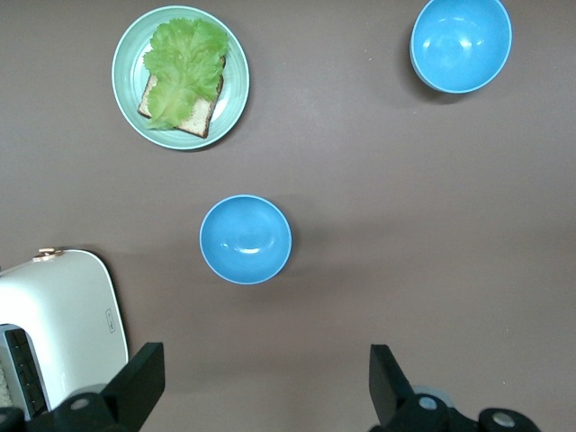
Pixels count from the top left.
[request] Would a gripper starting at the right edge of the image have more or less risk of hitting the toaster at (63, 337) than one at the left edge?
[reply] Less
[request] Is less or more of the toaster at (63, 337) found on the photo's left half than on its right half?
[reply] More
